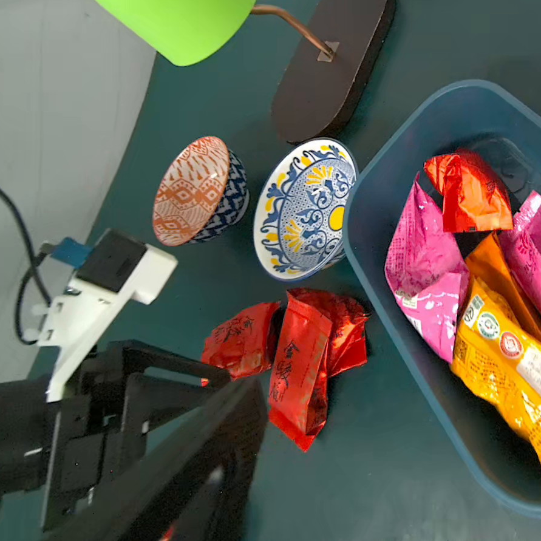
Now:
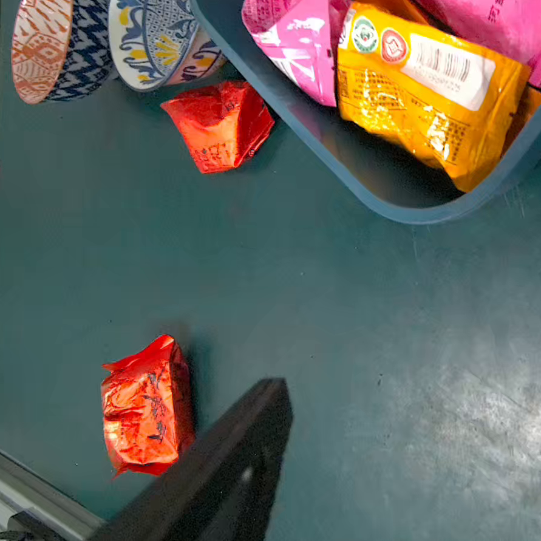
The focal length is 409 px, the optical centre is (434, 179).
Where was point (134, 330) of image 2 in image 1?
hidden
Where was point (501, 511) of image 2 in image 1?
out of view
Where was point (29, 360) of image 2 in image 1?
hidden
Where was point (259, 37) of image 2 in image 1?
[401, 299]
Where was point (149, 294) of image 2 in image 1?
hidden
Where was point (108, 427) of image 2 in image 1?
out of view
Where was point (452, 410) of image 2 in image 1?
out of view
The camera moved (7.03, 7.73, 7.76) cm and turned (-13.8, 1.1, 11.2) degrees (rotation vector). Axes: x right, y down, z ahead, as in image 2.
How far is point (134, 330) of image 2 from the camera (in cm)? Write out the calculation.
Same point in image 1: hidden, so can't triangulate
Depth by eye ≈ 36.1 cm
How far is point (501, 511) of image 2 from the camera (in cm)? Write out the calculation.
Same point in image 1: out of view, so can't triangulate
Depth by eye ≈ 20.6 cm
